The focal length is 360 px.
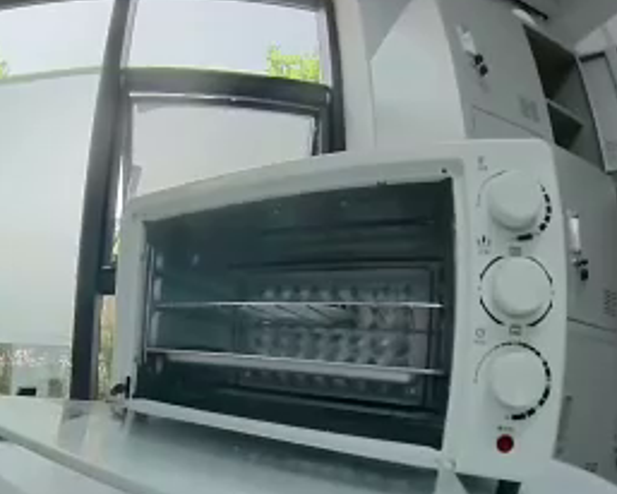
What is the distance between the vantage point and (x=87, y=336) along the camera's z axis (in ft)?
3.480

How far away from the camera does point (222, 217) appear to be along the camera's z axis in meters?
0.386

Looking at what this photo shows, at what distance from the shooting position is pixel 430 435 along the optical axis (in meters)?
0.269

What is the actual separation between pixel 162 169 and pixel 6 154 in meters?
0.658

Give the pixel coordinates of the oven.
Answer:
(344, 310)

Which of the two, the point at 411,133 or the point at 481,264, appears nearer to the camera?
the point at 481,264

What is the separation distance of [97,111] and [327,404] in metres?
1.433

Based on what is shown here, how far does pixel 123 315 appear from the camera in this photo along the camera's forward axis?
14.60 inches

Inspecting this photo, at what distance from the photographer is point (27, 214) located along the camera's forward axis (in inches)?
45.95

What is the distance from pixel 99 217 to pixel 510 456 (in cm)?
131.3

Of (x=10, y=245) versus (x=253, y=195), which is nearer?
(x=253, y=195)

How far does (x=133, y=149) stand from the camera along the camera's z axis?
1.454m

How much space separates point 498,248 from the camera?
0.273 m

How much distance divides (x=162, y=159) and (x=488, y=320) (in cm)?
147.9

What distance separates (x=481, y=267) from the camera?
0.274 metres

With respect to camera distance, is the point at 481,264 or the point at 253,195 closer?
the point at 481,264

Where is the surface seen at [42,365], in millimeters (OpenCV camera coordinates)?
(-1013, 407, 1097)

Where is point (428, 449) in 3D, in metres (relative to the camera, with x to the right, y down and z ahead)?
(0.099, 0.142, 0.253)
